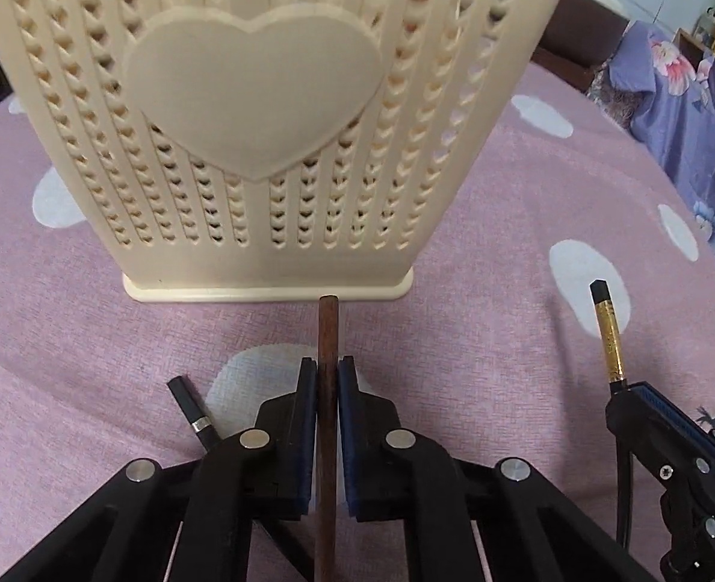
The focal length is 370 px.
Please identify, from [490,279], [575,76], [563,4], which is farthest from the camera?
[575,76]

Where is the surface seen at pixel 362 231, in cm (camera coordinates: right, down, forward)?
(0.2, -2.1, 12.9)

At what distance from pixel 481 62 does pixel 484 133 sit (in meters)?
0.024

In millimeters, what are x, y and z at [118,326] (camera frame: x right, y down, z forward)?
(-104, 17, 137)

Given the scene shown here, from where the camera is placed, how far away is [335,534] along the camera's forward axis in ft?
0.373

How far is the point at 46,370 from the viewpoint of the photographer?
0.388 feet

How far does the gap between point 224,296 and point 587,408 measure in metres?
0.182

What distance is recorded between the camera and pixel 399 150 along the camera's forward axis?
0.316 feet

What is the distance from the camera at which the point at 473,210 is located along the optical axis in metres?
0.205

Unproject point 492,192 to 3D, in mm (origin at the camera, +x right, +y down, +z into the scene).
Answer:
(86, -61, 217)

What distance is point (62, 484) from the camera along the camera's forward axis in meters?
0.098

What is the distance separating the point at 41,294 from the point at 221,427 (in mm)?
117

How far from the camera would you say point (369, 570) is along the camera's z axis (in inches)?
4.24

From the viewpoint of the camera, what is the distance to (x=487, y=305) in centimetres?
17.4

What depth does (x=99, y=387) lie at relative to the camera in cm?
12.2

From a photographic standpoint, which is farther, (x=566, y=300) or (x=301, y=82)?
(x=566, y=300)

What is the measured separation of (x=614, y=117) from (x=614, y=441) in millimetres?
622

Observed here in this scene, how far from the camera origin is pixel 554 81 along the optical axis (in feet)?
1.188

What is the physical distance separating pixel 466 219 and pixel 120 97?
0.179 metres

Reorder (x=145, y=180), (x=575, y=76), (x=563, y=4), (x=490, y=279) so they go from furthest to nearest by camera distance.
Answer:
(x=575, y=76) → (x=563, y=4) → (x=490, y=279) → (x=145, y=180)

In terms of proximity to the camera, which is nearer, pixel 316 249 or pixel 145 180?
pixel 145 180

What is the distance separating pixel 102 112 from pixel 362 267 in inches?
4.33

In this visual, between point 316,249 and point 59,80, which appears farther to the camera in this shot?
point 316,249
